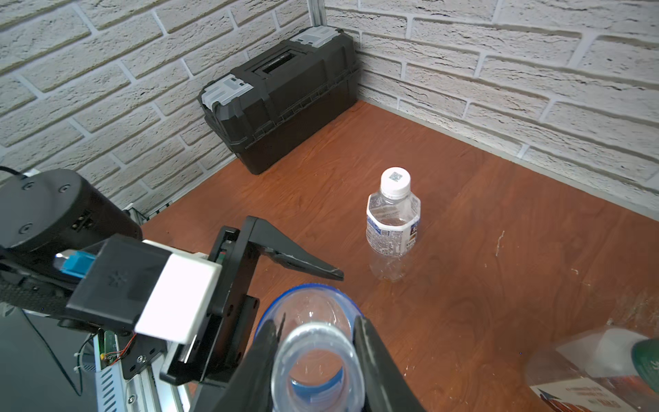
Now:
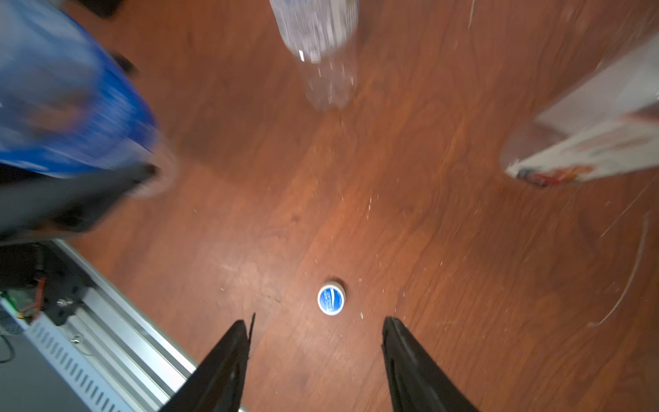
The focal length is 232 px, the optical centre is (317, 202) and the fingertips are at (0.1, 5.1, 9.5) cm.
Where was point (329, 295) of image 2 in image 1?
out of view
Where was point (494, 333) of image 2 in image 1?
out of view
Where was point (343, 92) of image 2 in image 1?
[396, 272]
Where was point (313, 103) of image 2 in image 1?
[373, 272]
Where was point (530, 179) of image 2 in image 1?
[553, 405]
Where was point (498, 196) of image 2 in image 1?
[525, 410]
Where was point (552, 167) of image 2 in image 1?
[565, 401]
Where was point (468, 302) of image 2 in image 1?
out of view
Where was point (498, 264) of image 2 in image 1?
out of view
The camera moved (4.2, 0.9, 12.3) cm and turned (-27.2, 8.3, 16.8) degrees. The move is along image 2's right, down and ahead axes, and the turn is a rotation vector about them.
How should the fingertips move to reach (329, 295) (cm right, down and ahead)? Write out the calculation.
Same point in image 1: out of view, so can't triangulate
Estimated depth ~ 25.6 cm
Right of the camera ~ 1.3 cm
Down from the camera ~ 9.7 cm
From the fingertips = (right, down, depth) - fingertips = (1.3, 9.7, 25.6) - (0.1, 5.1, 9.5) = (1.2, 4.6, 16.1) cm
Between the fingers? no
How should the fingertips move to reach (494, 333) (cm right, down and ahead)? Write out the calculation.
Same point in image 1: out of view, so can't triangulate
Estimated depth ~ 23.9 cm
Right of the camera ~ 18.3 cm
Down from the camera ~ 12.7 cm
From the fingertips = (right, down, depth) - fingertips = (18.3, 12.7, 23.9) - (0.1, 5.1, 9.5) = (18.2, 7.6, 14.4) cm
Between the fingers? no
